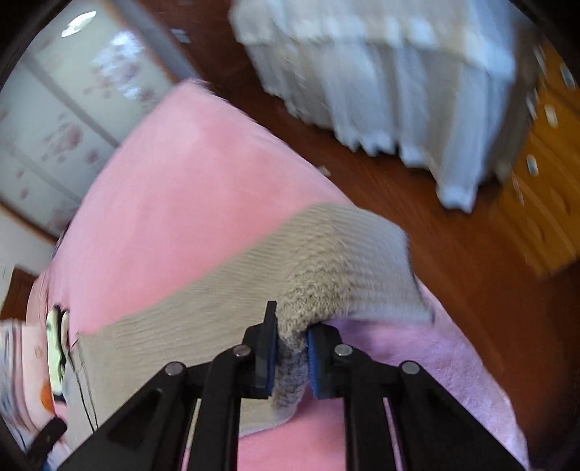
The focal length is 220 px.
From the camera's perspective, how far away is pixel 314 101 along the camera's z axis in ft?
2.672

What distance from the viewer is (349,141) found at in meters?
0.813

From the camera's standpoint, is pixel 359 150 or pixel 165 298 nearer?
pixel 165 298

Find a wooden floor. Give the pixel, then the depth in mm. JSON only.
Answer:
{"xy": [452, 225], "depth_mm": 616}

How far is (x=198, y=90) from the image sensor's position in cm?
60.4

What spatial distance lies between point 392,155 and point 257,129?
73.6 cm

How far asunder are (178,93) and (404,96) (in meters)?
0.974

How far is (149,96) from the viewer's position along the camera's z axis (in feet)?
3.872

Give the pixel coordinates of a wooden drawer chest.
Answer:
(540, 202)

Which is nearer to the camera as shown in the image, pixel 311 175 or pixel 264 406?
pixel 264 406

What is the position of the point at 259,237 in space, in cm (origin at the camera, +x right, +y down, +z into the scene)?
(-3.0, -1.1, 20.3)

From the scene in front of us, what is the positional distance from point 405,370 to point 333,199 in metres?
0.162

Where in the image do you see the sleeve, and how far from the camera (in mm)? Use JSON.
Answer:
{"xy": [326, 268], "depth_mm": 115}

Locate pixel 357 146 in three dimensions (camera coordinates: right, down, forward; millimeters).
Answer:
(299, -459, 894)

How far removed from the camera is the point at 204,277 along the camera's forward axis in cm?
19.9

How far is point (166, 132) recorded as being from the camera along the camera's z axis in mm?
493

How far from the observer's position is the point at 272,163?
0.797 feet

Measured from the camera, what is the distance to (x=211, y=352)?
0.159 metres

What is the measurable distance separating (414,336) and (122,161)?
103.1 centimetres

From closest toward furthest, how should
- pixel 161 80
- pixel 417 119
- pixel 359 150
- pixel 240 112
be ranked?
1. pixel 240 112
2. pixel 417 119
3. pixel 359 150
4. pixel 161 80
